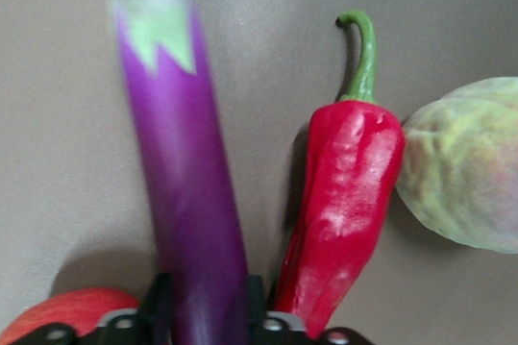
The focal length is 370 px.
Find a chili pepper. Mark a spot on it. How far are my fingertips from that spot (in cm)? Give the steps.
Where the fingertips would meet: at (207, 310), depth ≈ 16.4 cm
Chili pepper: at (357, 140), depth ≈ 15.5 cm
Ahead = object depth - fingertip depth = 15.5 - 16.4 = -0.9 cm
Right of the fingertips ≈ 6.3 cm
Down from the fingertips ≈ -7.4 cm
Distance = √(ahead² + right² + down²) = √((-0.9)² + 6.3² + (-7.4)²) = 9.8 cm
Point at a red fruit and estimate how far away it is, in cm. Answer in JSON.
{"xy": [81, 308], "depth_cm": 14.4}
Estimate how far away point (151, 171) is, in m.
0.155
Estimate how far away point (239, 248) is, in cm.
15.4
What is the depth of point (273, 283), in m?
0.198
